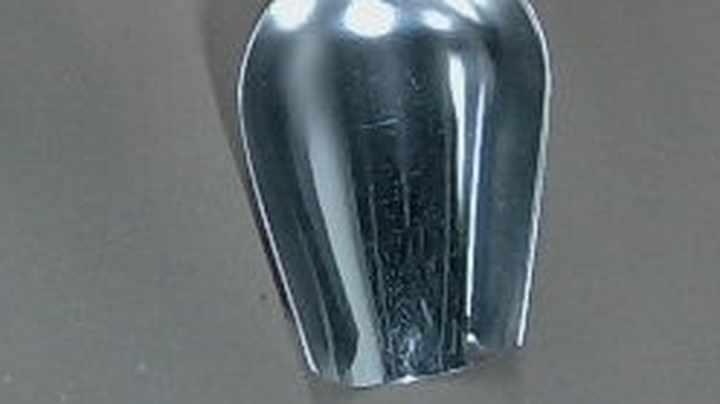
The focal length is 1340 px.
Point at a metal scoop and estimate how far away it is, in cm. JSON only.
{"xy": [393, 68], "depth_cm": 41.3}
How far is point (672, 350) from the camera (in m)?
0.453
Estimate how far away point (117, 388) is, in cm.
43.5
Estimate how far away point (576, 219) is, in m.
0.451
